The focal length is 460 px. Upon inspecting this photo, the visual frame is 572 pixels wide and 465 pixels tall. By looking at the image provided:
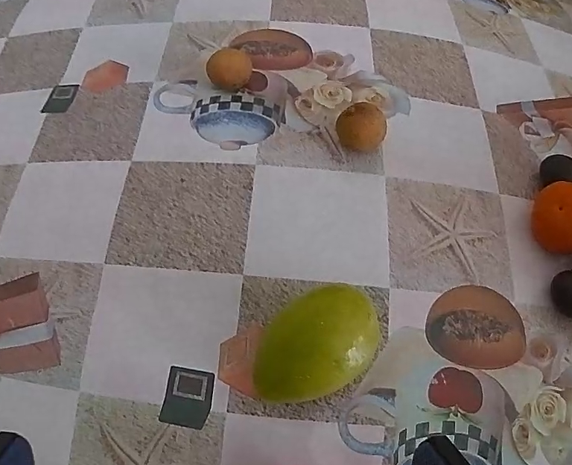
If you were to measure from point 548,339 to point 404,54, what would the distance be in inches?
7.60

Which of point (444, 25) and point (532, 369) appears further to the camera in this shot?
point (444, 25)

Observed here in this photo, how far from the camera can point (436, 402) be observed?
0.182m

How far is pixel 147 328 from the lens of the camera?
0.632 ft

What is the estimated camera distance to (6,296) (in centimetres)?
19.7

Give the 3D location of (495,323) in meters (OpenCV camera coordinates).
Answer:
(0.102, 0.040, 0.200)

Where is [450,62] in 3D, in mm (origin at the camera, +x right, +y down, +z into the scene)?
(113, -116, 282)

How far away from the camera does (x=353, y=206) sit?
226 mm

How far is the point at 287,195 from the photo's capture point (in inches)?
8.97

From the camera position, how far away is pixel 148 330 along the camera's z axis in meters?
0.192

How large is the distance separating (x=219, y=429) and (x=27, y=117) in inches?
8.82

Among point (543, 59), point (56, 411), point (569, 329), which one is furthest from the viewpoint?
point (543, 59)

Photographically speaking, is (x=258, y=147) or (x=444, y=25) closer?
(x=258, y=147)

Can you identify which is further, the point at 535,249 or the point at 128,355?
the point at 535,249

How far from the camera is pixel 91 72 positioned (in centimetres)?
27.1

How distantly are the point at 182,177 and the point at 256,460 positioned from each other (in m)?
0.142

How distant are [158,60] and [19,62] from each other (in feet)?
0.363

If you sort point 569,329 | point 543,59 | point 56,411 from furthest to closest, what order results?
point 543,59
point 569,329
point 56,411

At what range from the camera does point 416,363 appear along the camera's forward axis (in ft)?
0.624

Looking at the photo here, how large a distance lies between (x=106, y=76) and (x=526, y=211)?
264 millimetres

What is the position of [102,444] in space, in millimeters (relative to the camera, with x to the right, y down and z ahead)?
(-77, 89, 168)

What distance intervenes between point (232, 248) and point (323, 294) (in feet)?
0.195

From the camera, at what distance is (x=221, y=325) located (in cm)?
19.5
